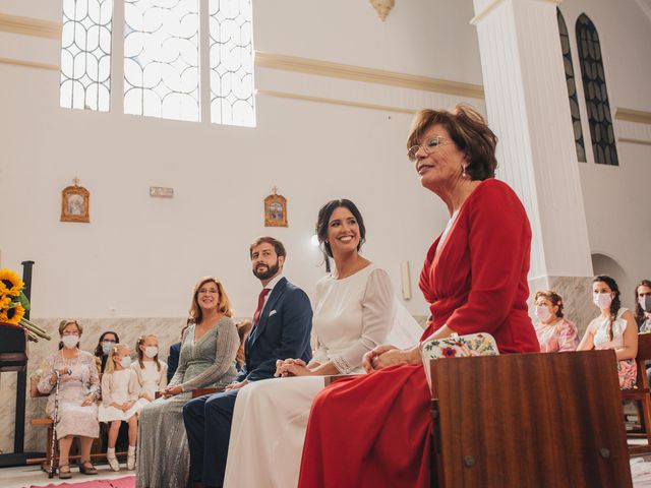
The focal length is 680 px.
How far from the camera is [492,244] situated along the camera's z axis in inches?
86.0

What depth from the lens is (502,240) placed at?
2184 mm

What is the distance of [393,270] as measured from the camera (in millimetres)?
10312

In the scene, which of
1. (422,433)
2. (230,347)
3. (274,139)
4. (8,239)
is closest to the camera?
(422,433)

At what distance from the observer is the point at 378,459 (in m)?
2.00

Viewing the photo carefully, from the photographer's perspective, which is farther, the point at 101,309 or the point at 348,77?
the point at 348,77

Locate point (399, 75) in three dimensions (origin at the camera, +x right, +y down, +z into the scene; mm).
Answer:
(1200, -2740, 11125)

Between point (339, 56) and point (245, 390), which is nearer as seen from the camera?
point (245, 390)

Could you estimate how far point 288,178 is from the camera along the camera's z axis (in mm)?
10000

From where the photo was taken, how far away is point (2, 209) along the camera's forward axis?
8.37 m

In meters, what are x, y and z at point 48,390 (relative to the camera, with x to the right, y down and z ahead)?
(-2.93, 1.55, 7.23)

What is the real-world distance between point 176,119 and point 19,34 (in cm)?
225

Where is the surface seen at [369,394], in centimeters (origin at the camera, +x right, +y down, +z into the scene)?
(13, 46, 207)

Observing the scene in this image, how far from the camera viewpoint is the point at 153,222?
358 inches

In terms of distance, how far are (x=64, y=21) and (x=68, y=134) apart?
176 centimetres

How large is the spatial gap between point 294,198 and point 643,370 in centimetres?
559

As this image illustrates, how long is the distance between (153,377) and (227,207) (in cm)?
272

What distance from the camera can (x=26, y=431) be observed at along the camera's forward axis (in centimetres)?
798

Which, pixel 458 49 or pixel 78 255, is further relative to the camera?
pixel 458 49

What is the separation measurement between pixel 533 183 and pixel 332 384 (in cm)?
707

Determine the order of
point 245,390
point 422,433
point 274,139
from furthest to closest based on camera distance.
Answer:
point 274,139, point 245,390, point 422,433

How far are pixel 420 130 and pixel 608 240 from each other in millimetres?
10094

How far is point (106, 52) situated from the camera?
31.6ft
